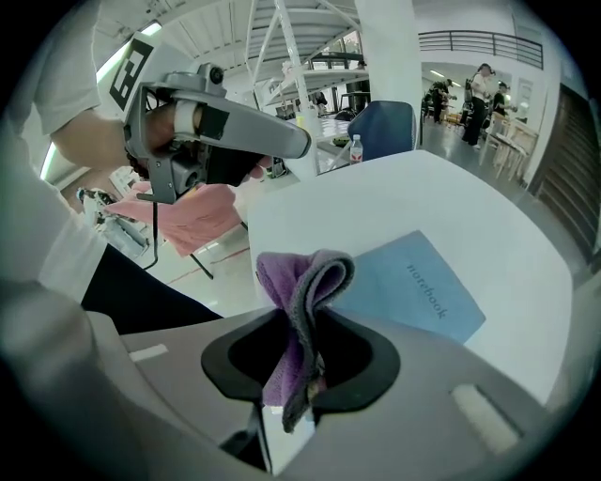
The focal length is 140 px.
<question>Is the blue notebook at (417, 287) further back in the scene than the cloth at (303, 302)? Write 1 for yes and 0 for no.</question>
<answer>1</answer>
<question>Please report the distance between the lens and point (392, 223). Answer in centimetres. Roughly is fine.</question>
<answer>Around 20 centimetres</answer>
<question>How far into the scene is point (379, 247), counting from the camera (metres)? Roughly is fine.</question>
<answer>Around 0.17 metres</answer>
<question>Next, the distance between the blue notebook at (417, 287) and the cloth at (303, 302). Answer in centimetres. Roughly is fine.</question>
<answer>Around 13 centimetres</answer>
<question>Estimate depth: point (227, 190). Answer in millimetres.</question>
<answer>Around 813 millimetres</answer>
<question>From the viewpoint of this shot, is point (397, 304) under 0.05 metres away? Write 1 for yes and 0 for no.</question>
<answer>0</answer>
